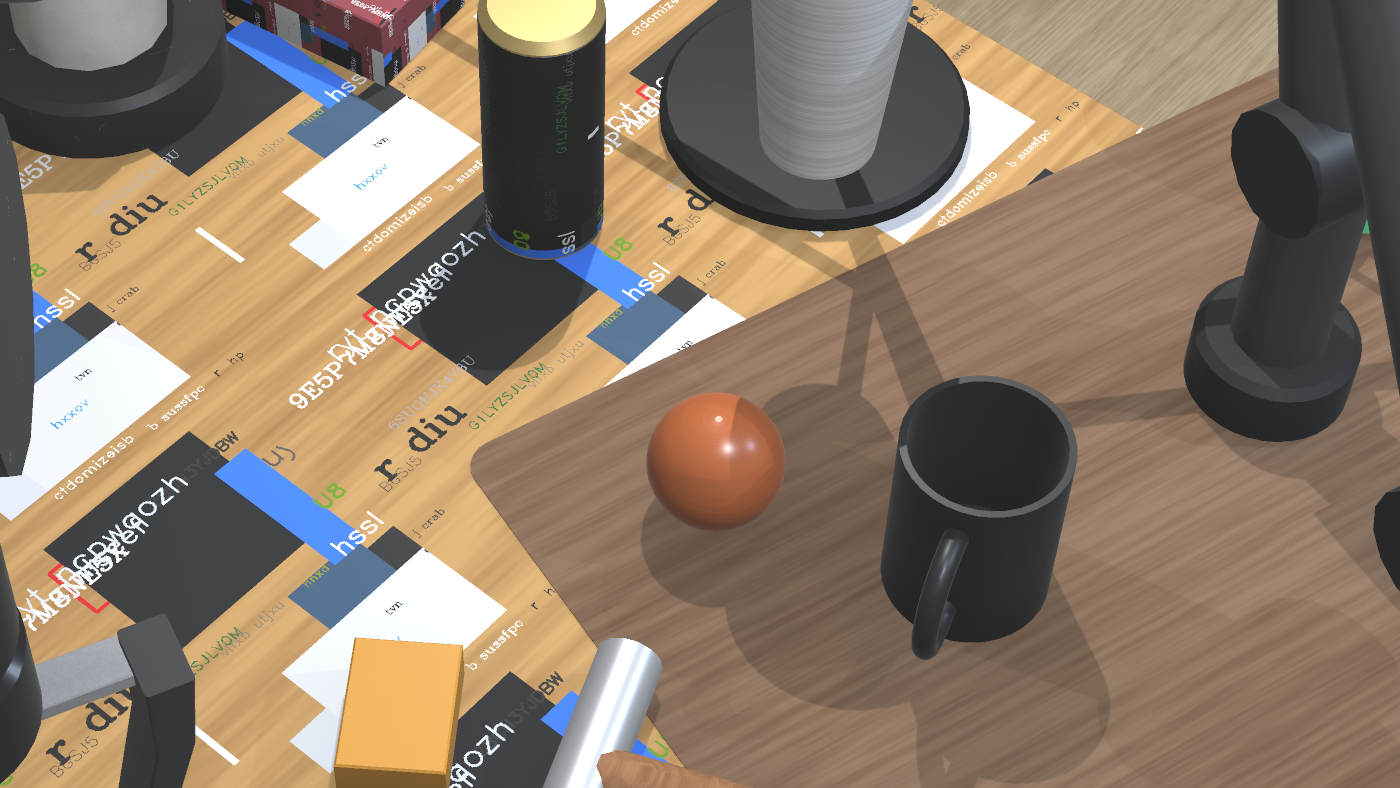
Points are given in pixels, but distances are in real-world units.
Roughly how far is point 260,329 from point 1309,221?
17.60 inches

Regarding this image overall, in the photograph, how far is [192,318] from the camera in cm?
126.1

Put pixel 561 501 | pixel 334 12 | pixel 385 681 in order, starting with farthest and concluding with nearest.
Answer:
pixel 334 12
pixel 561 501
pixel 385 681

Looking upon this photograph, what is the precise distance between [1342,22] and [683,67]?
0.38 meters

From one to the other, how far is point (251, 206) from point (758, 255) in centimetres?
22.8

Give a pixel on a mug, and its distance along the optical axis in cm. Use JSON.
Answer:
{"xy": [966, 548], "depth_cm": 112.0}

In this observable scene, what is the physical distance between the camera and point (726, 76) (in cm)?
134.3

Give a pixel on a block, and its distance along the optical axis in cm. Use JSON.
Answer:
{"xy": [399, 715], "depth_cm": 111.3}

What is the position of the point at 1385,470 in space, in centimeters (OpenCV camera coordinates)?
(28.9, 3.2, 123.0)

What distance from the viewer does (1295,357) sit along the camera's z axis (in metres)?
1.21

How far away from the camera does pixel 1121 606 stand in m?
1.18

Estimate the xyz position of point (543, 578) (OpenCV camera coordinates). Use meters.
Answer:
(-0.063, 0.075, 1.182)

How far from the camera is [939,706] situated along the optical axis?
1.15 metres

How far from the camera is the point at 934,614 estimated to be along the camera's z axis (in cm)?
110.2

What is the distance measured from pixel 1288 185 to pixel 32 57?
56.1 cm

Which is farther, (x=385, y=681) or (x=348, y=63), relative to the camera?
(x=348, y=63)

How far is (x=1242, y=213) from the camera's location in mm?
1319

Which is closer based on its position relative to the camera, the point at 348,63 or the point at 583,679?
the point at 583,679

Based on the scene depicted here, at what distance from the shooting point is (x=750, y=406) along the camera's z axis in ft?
3.86
